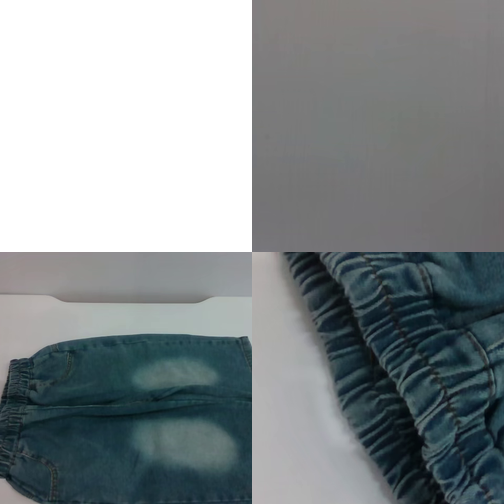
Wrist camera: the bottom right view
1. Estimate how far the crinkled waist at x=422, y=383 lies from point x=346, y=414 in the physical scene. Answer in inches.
Straight line: 1.6 in.
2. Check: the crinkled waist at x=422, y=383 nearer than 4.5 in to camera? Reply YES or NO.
NO
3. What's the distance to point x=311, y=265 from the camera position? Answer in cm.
Roughly 21.2 cm.
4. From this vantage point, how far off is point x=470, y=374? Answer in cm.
Estimated at 20.2 cm.
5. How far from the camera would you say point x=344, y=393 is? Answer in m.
Depth: 0.206 m.
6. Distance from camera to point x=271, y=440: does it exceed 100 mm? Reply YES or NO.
YES
